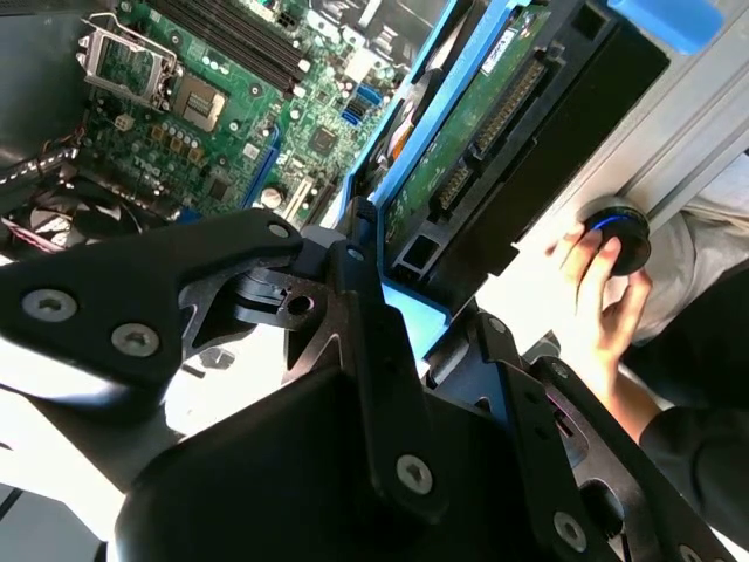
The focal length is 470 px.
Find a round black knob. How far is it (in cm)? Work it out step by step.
Pixel: (612, 216)
Edges: (601, 199), (642, 268)
Size in pixels = sqrt((642 - 601)**2 + (268 - 199)**2) = 80 px
Real size ~ 7.3 cm
Depth = focal length * real size / size in pixels = 470 * 7.3 / 80 = 42.9 cm
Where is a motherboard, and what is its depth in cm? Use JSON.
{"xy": [229, 105], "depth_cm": 40.6}
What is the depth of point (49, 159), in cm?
41.6
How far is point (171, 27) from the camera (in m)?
0.377
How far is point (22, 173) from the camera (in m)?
0.388
